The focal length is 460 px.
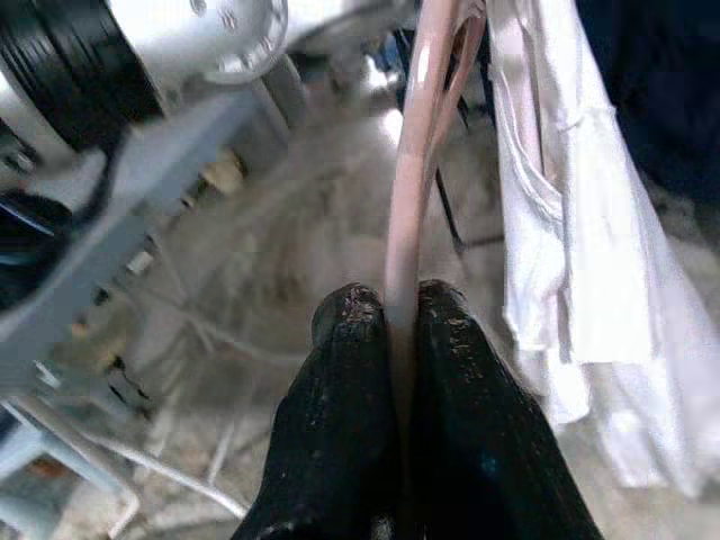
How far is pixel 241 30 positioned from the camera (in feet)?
0.515

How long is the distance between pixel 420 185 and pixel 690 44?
49.7 cm

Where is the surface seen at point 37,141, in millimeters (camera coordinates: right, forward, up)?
(-113, 157, 43)

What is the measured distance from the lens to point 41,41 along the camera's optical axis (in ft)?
0.471

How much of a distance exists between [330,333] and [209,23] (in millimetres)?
131

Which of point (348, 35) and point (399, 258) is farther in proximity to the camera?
point (348, 35)

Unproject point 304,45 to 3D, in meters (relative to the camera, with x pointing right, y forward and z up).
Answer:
(-0.021, 0.167, 0.081)

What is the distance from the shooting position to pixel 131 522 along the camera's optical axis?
1.007 metres

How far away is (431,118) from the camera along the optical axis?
0.247 feet

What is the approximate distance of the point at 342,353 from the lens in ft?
0.217

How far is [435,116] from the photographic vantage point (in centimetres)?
7.7

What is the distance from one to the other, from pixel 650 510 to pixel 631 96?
0.614 meters

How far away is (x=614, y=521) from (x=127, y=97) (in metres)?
0.857

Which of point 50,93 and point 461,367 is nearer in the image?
point 461,367

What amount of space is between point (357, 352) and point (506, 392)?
0.070 ft

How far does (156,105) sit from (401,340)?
0.144 metres

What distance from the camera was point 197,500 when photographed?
0.961 m

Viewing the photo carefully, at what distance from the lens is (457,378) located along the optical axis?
2.45 inches

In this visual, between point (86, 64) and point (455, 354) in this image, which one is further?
point (86, 64)

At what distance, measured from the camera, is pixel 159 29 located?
0.150 m

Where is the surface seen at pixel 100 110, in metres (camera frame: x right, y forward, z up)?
(-0.093, 0.161, 0.055)
